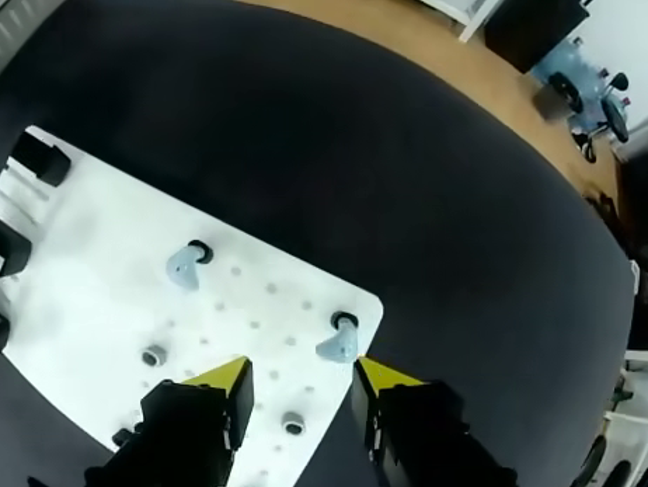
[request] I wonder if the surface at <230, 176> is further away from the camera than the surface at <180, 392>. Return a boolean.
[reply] True
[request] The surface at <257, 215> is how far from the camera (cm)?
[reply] 15.8
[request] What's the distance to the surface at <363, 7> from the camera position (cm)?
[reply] 116.9
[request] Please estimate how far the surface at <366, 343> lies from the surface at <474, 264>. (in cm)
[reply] 8.8
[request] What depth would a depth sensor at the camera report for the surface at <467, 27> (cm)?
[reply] 115.4
